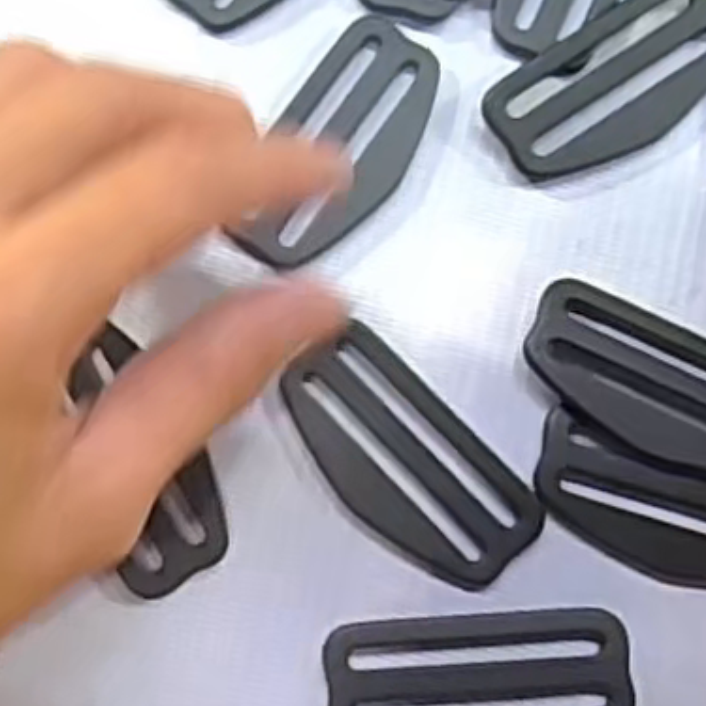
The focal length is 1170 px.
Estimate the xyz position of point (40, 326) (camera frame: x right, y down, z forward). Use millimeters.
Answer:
(-44, -4, 160)

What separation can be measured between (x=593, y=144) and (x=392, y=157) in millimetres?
43

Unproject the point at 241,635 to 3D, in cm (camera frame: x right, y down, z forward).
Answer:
(-2.2, 5.6, 23.5)

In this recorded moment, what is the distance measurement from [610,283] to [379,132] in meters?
0.059

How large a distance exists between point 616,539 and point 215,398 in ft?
0.318

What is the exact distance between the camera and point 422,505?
0.242 meters

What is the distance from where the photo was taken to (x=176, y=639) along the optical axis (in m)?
0.233

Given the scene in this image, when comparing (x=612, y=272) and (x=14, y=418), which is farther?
(x=612, y=272)

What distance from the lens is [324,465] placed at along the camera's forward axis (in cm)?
24.1

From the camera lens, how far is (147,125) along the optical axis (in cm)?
17.8

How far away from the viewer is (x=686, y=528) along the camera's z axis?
247mm

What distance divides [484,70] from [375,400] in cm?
7.7

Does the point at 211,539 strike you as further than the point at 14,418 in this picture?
Yes

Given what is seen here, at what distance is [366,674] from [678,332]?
9.6cm

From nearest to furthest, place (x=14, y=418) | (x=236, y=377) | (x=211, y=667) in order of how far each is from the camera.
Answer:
(x=14, y=418) → (x=236, y=377) → (x=211, y=667)

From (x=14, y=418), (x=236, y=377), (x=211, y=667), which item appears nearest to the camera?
(x=14, y=418)

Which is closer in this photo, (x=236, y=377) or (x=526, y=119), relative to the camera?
(x=236, y=377)

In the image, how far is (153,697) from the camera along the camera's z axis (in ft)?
0.759

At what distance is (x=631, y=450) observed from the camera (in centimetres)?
24.6

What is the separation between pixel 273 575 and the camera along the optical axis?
0.776 feet

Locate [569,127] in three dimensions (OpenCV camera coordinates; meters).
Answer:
(0.046, -0.049, 0.256)

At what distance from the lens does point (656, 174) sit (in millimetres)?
260

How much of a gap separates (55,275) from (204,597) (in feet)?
0.312
